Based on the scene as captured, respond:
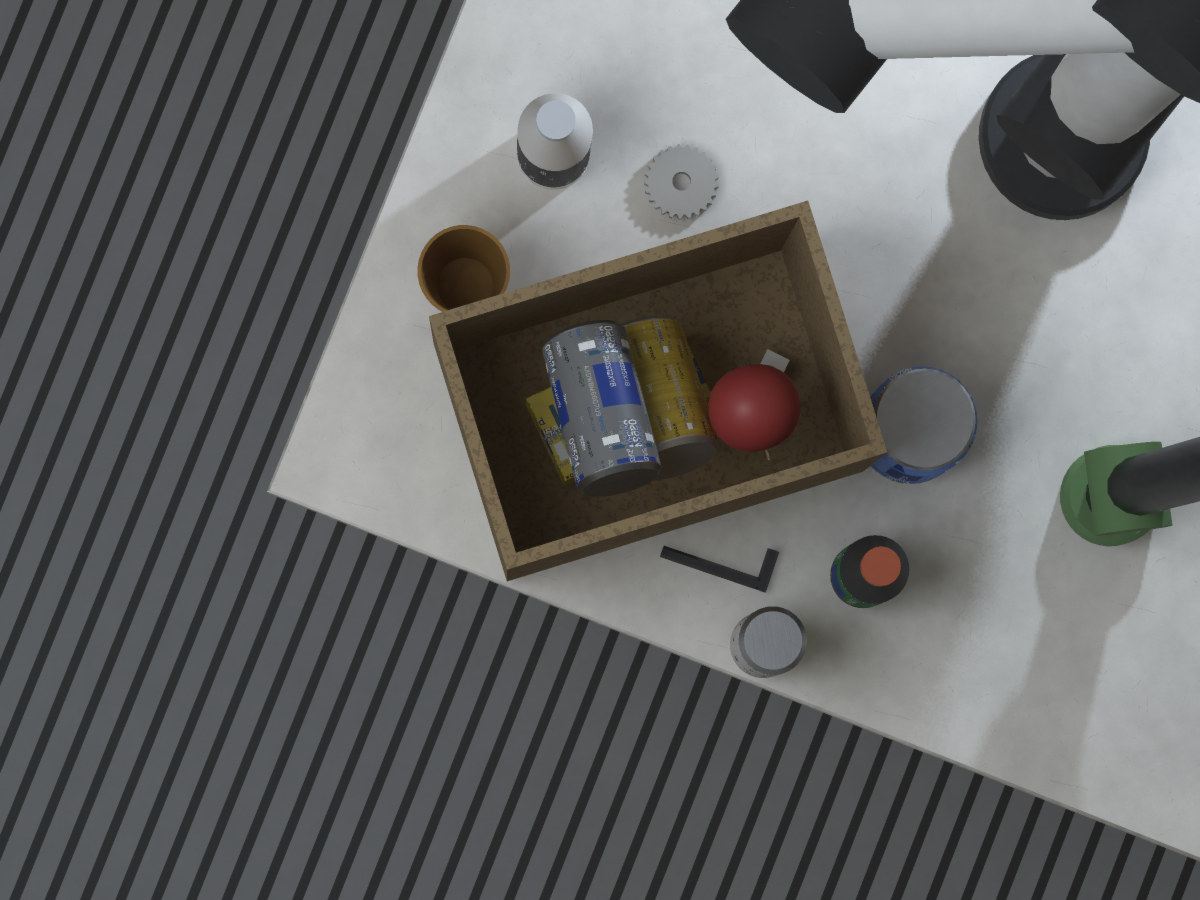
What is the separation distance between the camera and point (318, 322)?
13.549 ft

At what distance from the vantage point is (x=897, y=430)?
332.7cm

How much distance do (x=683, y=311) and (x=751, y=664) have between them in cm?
31.8

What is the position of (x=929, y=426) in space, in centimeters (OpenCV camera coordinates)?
(25.6, -1.8, 332.8)

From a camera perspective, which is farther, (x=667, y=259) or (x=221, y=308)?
(x=221, y=308)

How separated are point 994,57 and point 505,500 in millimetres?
536

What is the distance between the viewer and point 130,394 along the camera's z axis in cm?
412.1

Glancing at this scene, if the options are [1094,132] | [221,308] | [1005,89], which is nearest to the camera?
[1094,132]

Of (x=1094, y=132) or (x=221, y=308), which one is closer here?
(x=1094, y=132)

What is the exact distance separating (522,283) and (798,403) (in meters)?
0.290

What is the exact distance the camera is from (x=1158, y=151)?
347.4 centimetres

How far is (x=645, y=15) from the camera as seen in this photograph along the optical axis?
3.472 m

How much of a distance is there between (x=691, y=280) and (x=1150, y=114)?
0.502 meters

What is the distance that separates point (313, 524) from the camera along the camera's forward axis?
411.6 cm

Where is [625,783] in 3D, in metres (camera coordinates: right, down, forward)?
(0.024, 0.319, 4.105)

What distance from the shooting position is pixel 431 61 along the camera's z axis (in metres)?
4.150

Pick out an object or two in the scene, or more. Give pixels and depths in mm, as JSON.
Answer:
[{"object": "hex key", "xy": [724, 570], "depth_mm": 3433}]

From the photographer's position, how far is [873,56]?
2.902m
